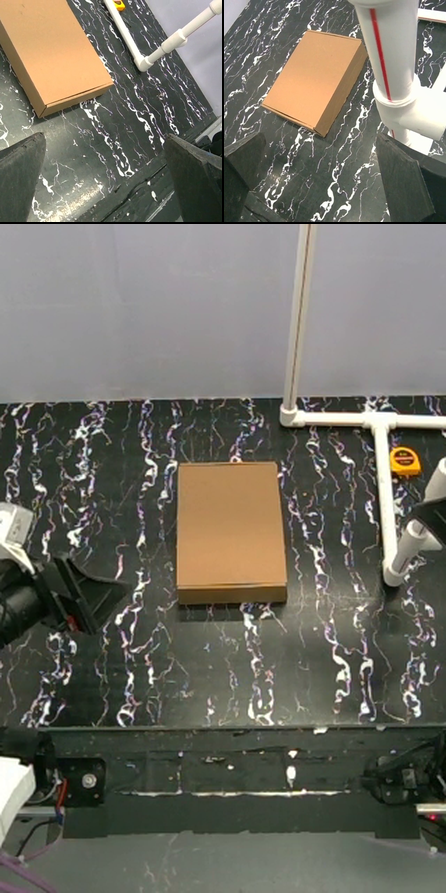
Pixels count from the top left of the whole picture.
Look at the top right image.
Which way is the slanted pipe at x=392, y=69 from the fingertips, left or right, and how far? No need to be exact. From here, 4 centimeters right.
